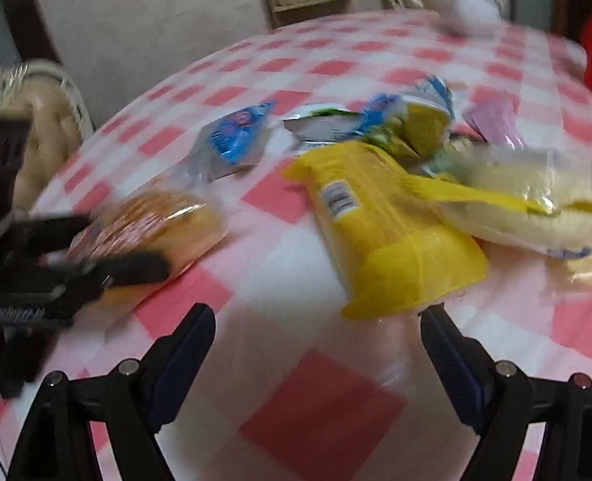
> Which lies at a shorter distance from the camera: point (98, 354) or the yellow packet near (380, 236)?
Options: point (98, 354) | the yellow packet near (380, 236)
the yellow packet near (380, 236)
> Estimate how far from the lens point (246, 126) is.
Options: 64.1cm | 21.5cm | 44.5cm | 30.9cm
21.5cm
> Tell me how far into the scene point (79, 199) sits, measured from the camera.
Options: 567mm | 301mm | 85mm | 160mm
301mm
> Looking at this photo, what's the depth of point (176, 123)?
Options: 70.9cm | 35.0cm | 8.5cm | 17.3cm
35.0cm
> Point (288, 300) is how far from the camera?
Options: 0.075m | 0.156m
0.156m
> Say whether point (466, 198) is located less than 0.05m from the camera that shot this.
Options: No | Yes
No
